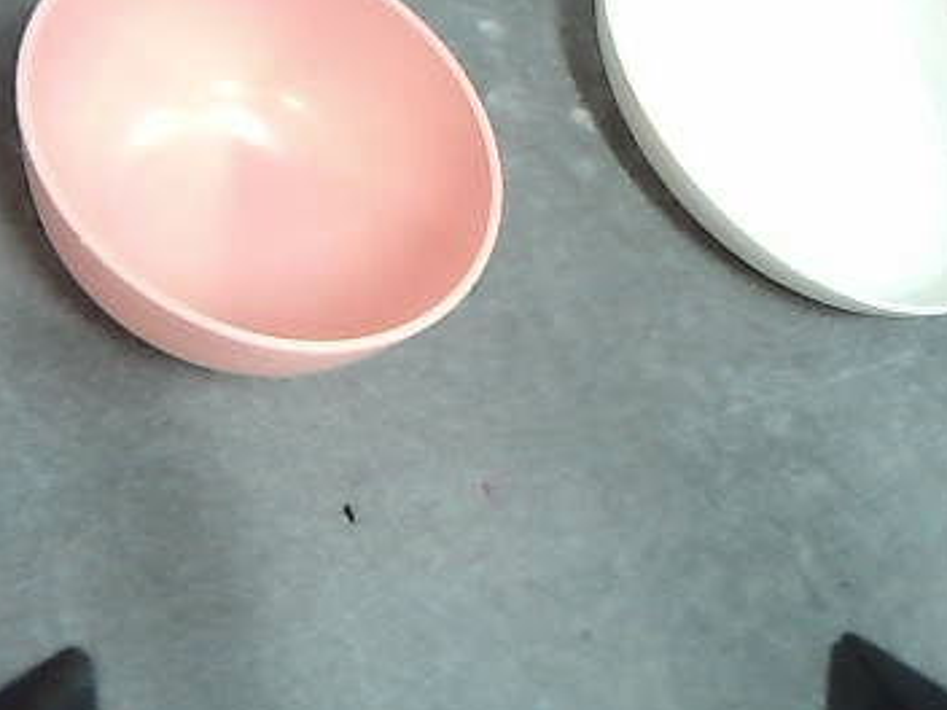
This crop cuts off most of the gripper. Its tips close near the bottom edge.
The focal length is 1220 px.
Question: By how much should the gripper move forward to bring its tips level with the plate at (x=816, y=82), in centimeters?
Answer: about 39.2 cm

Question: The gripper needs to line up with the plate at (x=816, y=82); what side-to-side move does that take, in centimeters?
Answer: right: 13.8 cm

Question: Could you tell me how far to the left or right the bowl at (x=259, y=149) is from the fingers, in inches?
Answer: left: 2.4 in

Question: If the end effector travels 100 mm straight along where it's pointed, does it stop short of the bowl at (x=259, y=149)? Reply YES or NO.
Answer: YES

